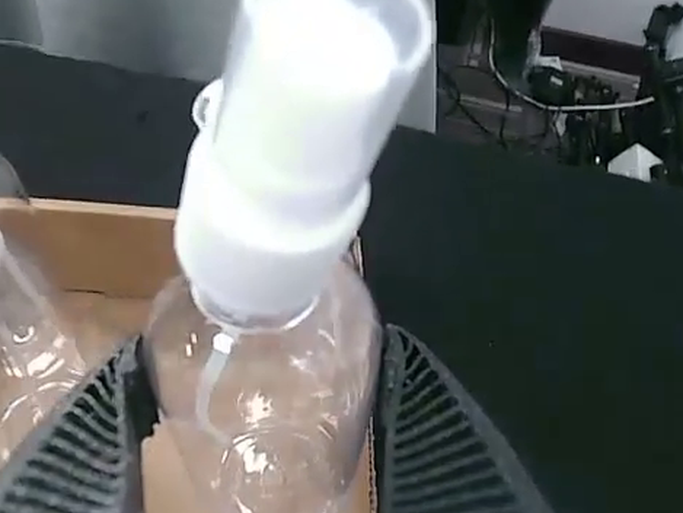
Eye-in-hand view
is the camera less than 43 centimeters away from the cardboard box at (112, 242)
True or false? True
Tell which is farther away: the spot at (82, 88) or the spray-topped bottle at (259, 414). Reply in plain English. The more distant is the spot at (82, 88).
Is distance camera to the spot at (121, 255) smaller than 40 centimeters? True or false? True
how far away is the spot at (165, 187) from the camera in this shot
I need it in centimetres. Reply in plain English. About 31.6 centimeters from the camera.
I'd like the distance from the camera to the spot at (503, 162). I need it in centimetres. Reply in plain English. Somewhere near 34.2 centimeters.
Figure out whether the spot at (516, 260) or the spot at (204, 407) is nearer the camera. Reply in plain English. The spot at (204, 407) is closest.
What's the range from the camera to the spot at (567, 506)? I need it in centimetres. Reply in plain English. Looks like 24.3 centimeters.
